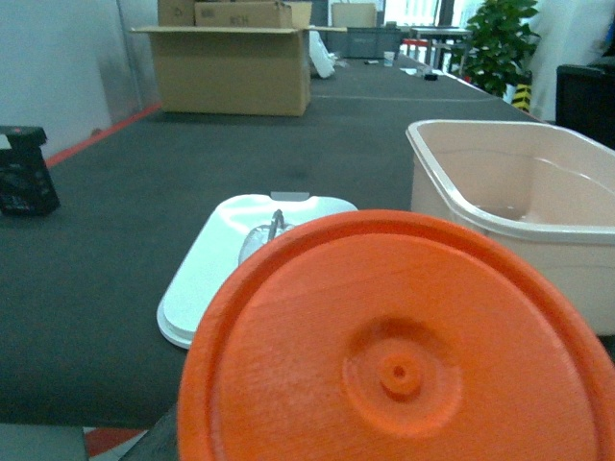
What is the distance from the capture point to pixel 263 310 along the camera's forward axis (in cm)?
8.0

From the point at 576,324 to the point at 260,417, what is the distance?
6.2 centimetres

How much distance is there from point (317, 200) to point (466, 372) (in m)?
0.581

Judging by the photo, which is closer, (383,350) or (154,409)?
(383,350)

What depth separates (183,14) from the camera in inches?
44.43

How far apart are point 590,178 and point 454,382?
1.742 ft

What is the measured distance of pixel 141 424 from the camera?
1.105 ft

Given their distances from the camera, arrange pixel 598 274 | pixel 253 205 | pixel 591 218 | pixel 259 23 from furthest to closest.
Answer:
pixel 259 23 > pixel 253 205 > pixel 591 218 > pixel 598 274

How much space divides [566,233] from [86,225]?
2.037 ft

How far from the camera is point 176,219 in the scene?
0.616m

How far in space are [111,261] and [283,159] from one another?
1.496 feet

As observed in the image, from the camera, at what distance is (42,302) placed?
43.8 centimetres

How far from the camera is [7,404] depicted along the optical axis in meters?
0.344

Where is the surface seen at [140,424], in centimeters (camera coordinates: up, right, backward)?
(-16.4, -15.7, -34.1)

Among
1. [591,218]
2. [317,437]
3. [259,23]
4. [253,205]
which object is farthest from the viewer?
[259,23]

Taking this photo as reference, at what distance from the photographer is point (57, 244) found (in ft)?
1.777

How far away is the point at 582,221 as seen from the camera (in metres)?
0.496

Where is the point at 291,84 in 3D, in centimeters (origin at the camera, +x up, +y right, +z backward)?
(46.6, -7.8, -115.3)

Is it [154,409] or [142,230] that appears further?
[142,230]

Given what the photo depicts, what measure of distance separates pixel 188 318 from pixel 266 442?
36.0 centimetres

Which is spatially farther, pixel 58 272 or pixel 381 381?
pixel 58 272

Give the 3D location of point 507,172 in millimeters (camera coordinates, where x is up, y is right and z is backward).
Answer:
(103, 290, -589)

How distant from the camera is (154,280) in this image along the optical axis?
1.567 ft
